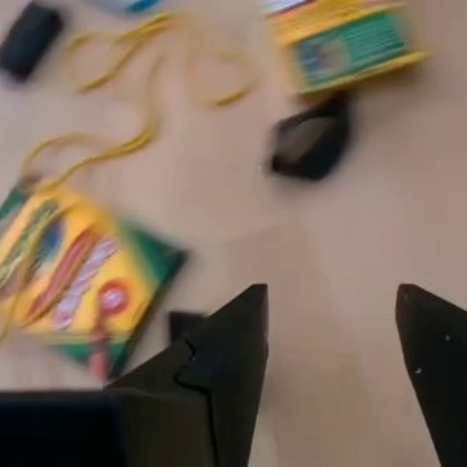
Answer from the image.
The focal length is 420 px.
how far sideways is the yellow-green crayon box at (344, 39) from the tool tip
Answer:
Right: 0.014 metres.
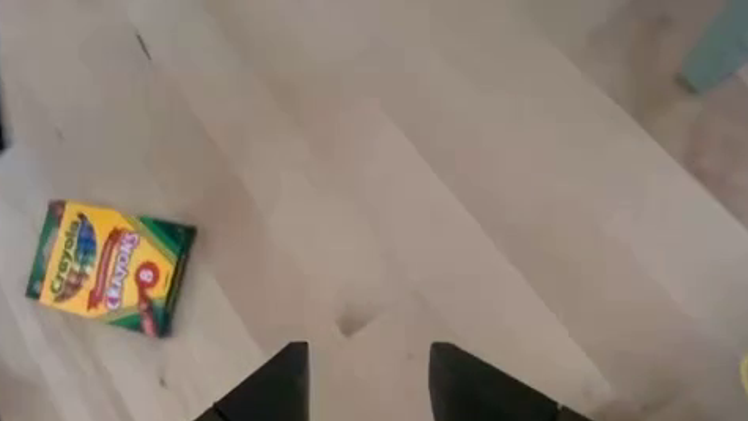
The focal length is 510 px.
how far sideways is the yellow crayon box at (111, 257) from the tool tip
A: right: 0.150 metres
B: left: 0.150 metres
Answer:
B
